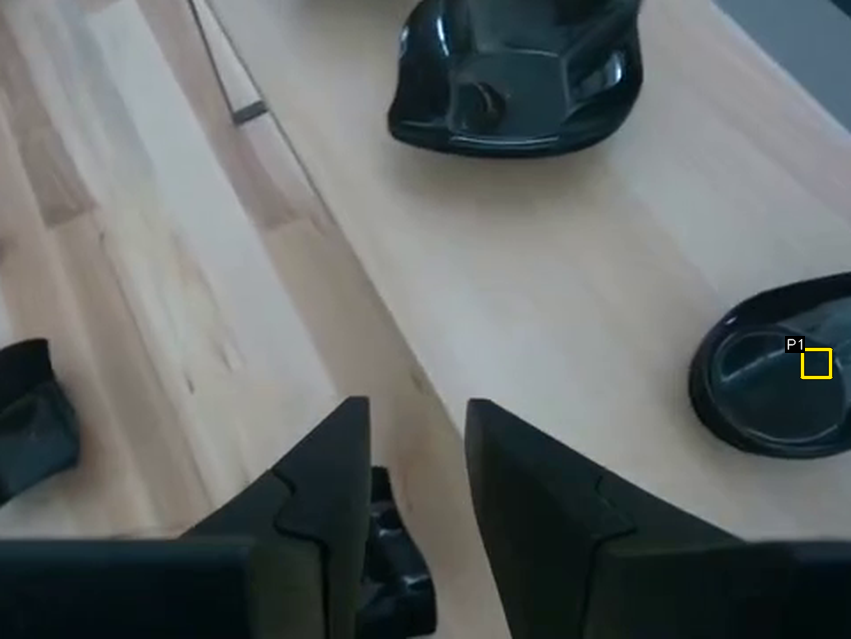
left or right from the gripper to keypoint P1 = Right
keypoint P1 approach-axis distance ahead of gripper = 2 inches
